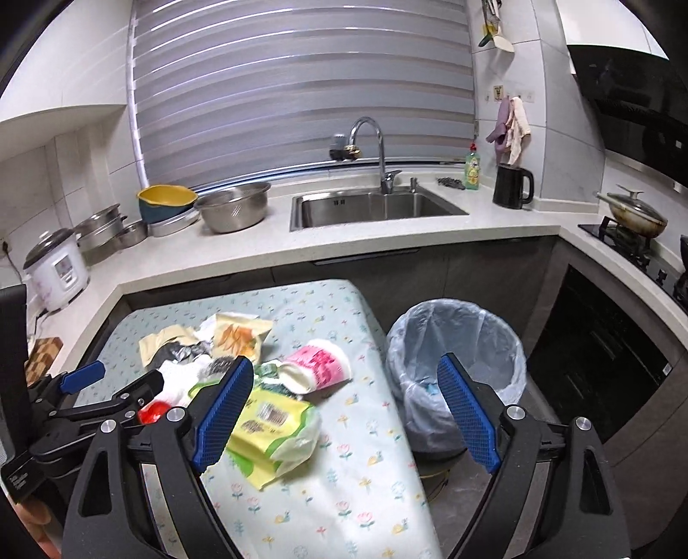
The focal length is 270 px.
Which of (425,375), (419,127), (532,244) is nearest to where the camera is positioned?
(425,375)

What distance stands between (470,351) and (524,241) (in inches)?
20.07

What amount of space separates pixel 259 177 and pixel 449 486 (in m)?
1.507

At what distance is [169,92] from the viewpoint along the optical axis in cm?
74.7

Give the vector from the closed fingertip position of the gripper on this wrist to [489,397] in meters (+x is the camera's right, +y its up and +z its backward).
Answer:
(0.049, -0.001, 0.051)

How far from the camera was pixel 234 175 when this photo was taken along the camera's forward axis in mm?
1051

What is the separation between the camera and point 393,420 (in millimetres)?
324

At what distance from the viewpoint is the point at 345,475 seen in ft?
0.863

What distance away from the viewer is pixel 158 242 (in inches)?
32.40

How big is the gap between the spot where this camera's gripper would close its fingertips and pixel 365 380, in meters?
0.276

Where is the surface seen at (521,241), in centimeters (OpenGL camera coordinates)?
(60.0, 16.2, -75.6)

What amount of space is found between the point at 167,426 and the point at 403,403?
1.245ft

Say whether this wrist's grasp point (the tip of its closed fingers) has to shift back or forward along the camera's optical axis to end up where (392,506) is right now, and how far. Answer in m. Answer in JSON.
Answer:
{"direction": "forward", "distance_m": 0.095}

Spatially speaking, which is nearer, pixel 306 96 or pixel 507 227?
pixel 507 227

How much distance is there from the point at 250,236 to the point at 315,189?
1.594 ft

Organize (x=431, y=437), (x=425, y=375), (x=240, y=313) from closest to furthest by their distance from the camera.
(x=431, y=437), (x=240, y=313), (x=425, y=375)

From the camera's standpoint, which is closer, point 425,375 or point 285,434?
point 285,434

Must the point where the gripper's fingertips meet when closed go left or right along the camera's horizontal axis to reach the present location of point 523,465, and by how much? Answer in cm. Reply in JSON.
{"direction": "right", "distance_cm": 4.6}

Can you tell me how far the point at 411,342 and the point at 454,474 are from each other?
2.394ft

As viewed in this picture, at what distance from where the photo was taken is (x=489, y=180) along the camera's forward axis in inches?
43.30

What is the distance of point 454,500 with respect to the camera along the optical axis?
69.8 centimetres

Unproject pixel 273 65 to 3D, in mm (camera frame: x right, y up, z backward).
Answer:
(-304, 950, -799)

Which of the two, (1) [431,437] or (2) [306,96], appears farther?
(2) [306,96]

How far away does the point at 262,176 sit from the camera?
1074 millimetres

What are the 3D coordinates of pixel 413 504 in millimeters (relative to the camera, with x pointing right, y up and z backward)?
(78, -244, -223)

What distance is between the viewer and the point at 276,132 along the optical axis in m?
0.985

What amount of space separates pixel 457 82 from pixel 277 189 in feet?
3.401
